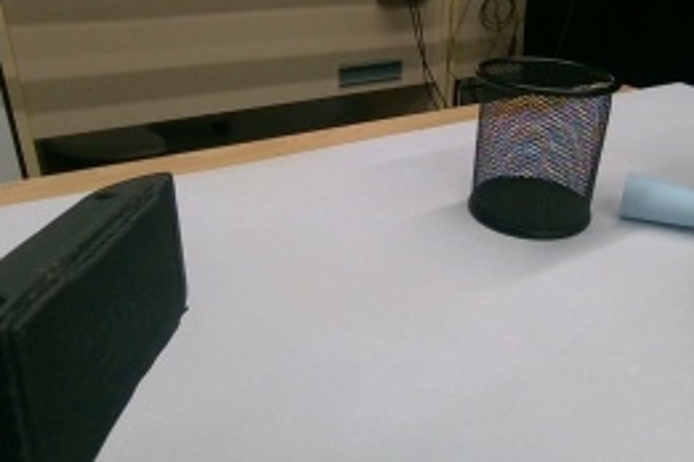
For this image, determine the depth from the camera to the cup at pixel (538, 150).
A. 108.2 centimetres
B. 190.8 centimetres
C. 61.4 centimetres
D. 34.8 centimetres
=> D
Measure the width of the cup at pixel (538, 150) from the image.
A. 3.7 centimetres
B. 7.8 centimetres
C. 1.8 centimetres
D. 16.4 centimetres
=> B
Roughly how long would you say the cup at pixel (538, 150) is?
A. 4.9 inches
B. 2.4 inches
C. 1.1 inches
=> A
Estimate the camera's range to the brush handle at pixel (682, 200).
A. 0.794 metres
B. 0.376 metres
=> B
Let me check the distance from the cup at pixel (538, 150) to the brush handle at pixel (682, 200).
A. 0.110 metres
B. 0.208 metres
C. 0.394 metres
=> A
